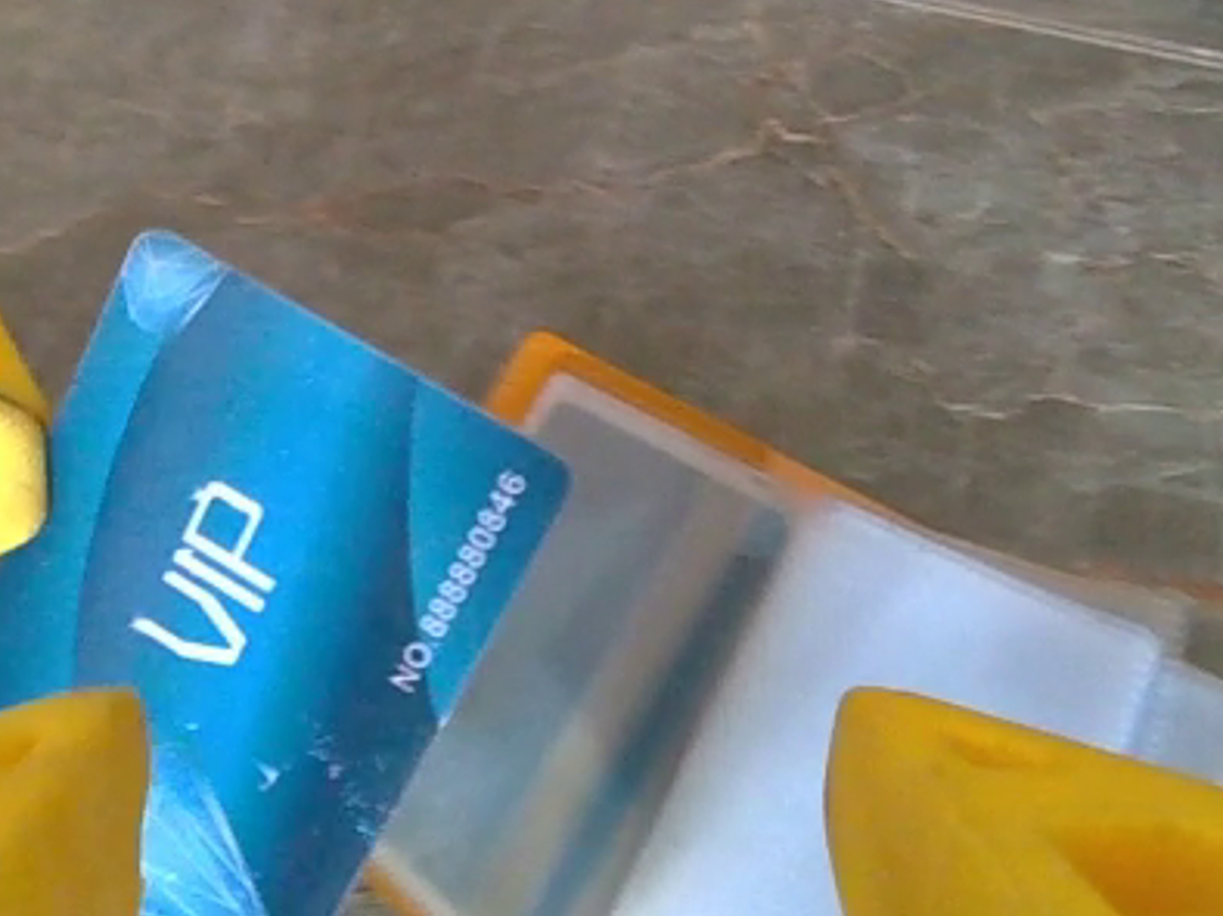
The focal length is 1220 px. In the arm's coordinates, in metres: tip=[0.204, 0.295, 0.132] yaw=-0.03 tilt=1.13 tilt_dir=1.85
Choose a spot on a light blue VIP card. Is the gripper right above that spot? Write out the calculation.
Light blue VIP card: pixel (284, 548)
Spot straight below the gripper: (918, 907)
Gap right in the image ≈ -0.032 m
Gap up in the image ≈ 0.026 m
Image right, in the arm's axes = (cos(yaw), sin(yaw)) = (cos(-0.03), sin(-0.03)) = (1.000, -0.030)
Image up, in the arm's axes = (-sin(yaw), cos(yaw)) = (0.030, 1.000)
Move = gap right × image right + gap up × image up = -0.032 × (1.000, -0.030) + 0.026 × (0.030, 1.000) = (-0.031, 0.027) m
New position = tip + move = (0.204, 0.295) + (-0.031, 0.027) = (0.173, 0.322) m
Length of the move = √((-0.031)² + 0.027²) = 0.041 m
Lined up (within 0.02 m)? 0.041 ≥ 0.02, so no
